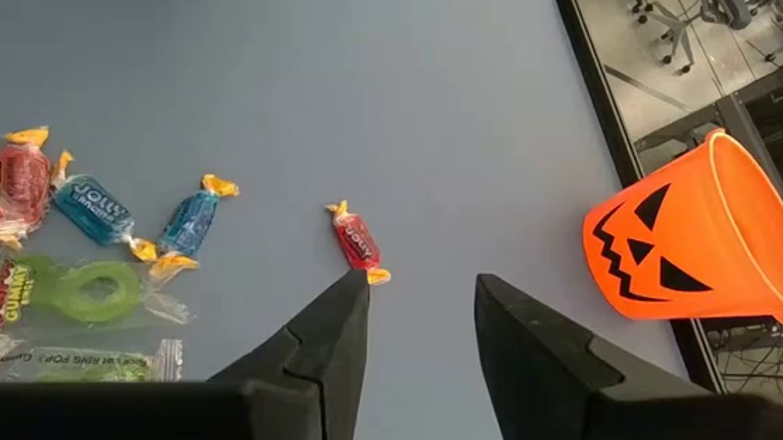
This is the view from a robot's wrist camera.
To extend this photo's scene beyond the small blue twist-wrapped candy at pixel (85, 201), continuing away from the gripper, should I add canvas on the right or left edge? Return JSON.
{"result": "left"}
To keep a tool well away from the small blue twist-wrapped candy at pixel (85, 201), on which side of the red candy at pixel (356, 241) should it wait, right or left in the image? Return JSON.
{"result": "right"}
